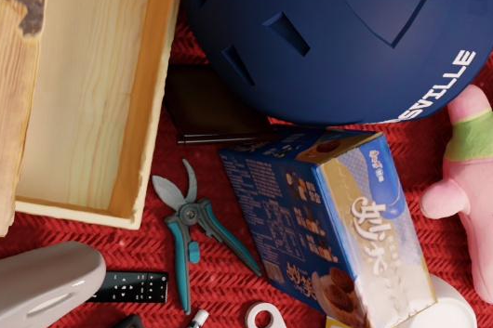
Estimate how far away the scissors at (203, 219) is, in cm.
82.5
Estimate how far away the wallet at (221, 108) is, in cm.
76.4
